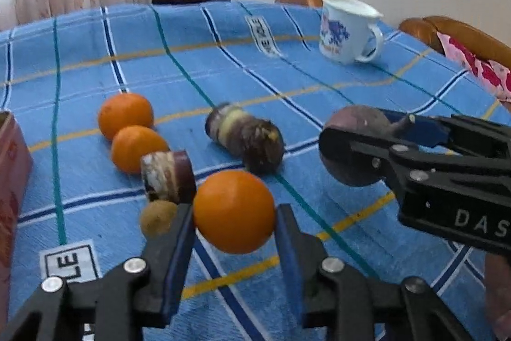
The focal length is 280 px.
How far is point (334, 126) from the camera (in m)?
0.14
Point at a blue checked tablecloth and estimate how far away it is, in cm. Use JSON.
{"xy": [197, 57], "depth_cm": 36.6}
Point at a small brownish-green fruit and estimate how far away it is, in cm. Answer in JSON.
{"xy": [158, 218], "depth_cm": 14.2}
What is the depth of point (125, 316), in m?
0.05
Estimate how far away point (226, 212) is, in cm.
10.6
